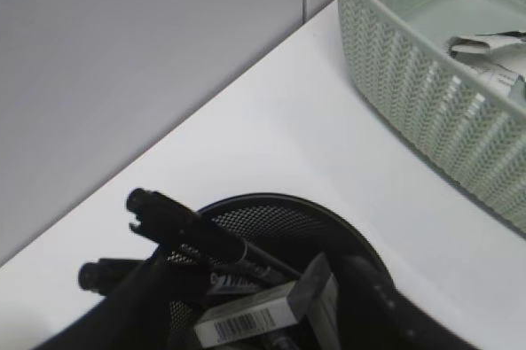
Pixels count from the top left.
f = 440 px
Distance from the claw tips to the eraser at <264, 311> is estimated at 2 centimetres.
